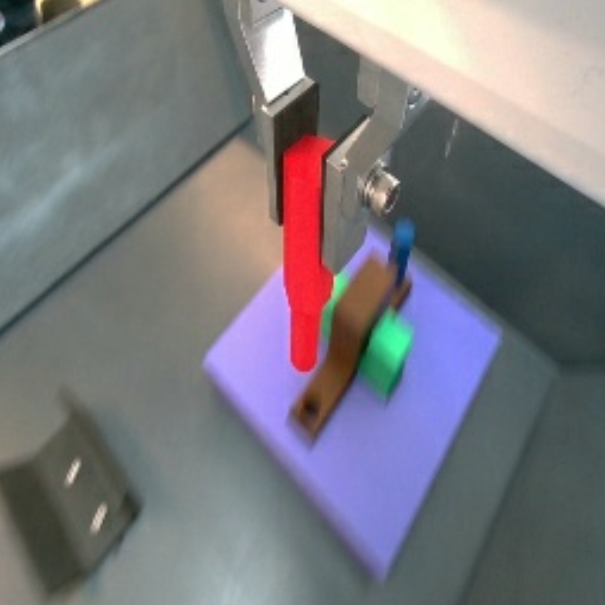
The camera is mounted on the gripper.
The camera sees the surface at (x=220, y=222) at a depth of 54 cm.
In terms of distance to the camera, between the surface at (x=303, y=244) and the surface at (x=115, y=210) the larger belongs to the surface at (x=115, y=210).
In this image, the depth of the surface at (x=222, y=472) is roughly 39 cm.
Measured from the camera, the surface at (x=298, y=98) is 13 cm away.
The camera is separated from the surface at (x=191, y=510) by 38 cm.
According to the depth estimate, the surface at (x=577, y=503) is 34 cm from the camera.
